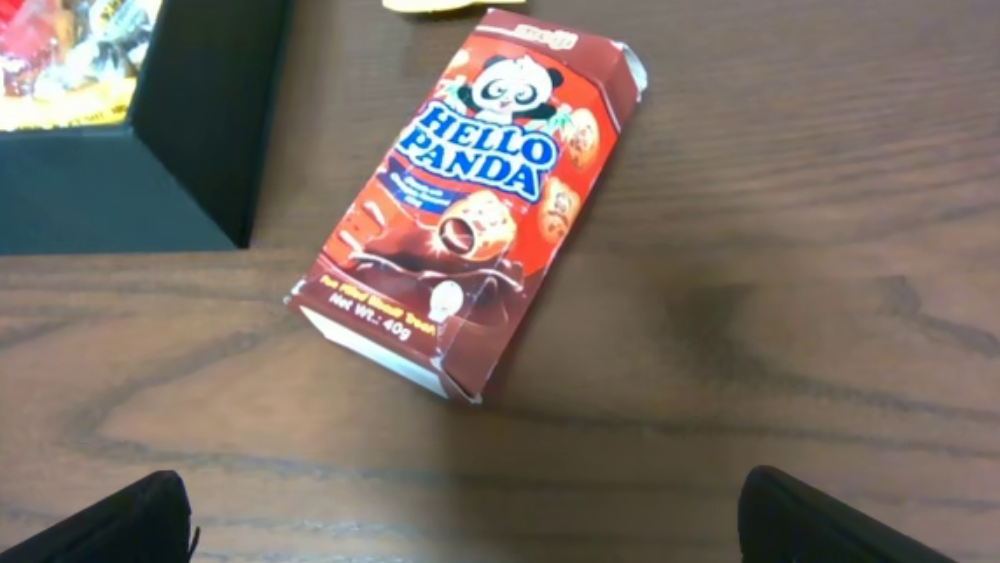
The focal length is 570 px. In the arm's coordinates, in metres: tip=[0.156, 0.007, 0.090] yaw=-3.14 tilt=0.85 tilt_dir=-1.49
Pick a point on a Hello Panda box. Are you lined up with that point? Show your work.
Hello Panda box: at (469, 194)
Where the gripper would land if lowered vertically: (481, 535)
Error right in the image ≈ -0.001 m
Error up in the image ≈ 0.102 m
Image right, in the arm's axes = (cos(yaw), sin(yaw)) = (cos(-3.14), sin(-3.14)) = (-1.000, -0.002)
Image up, in the arm's axes = (-sin(yaw), cos(yaw)) = (0.002, -1.000)
Move = error right × image right + error up × image up = -0.001 × (-1.000, -0.002) + 0.102 × (0.002, -1.000) = (0.001, -0.102) m
Goal = tip + move = (0.156, 0.007) + (0.001, -0.102) = (0.157, -0.095) m
Length of the move = √(0.001² + (-0.102)²) = 0.102 m
Lined up (within 0.02 m)? 0.102 ≥ 0.02, so no
